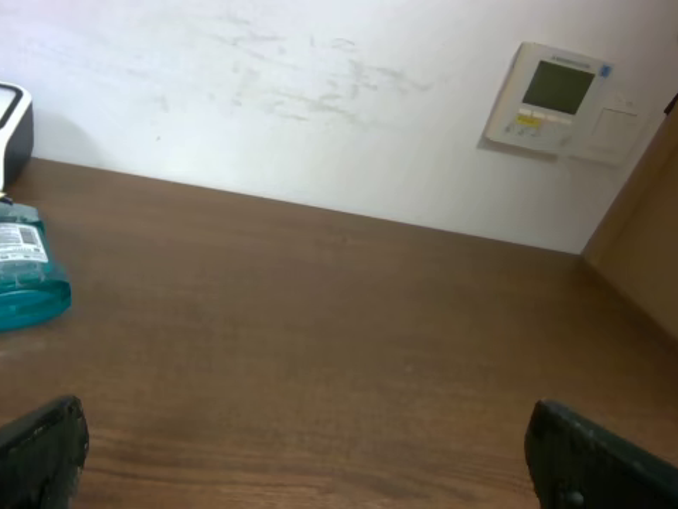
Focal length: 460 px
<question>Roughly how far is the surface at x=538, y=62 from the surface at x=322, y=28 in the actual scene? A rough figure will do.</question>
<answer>11 inches</answer>
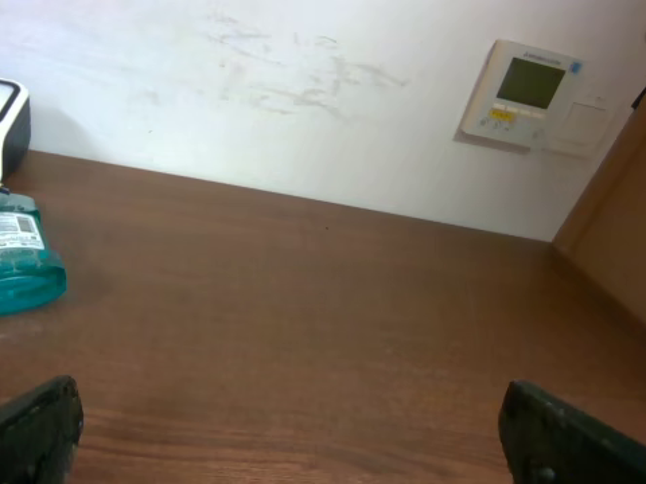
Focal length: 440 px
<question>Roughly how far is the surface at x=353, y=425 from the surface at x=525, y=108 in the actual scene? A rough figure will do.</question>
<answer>21 inches</answer>
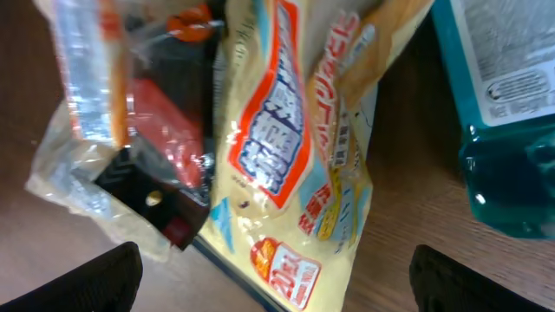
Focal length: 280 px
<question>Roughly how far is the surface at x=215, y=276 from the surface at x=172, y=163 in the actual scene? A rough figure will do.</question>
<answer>4 inches</answer>
